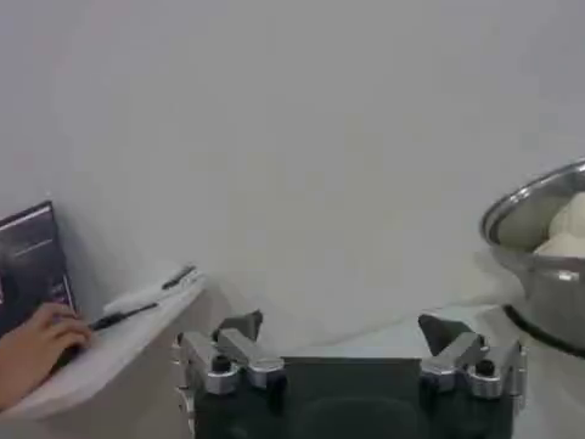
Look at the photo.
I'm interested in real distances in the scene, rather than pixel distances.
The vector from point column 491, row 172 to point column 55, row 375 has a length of 69.2 cm.
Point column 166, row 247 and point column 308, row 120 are 36.8 cm apart.
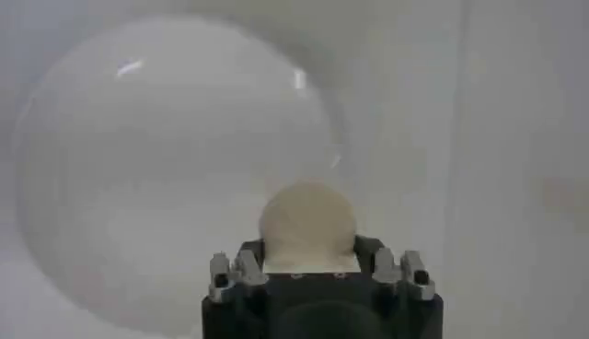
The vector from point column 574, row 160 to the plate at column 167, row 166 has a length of 43.2 cm.
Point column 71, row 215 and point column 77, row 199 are 1.6 cm apart.
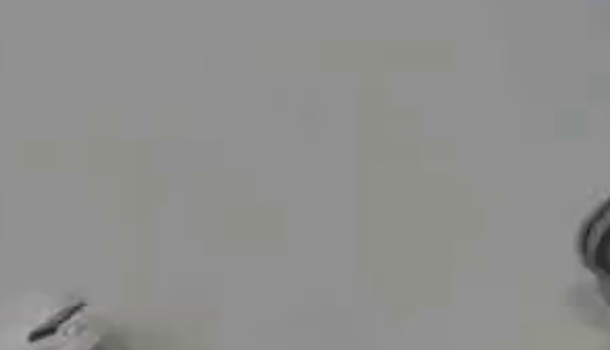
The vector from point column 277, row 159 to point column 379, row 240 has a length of 13.3 cm.
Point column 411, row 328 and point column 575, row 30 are 32.7 cm apart.
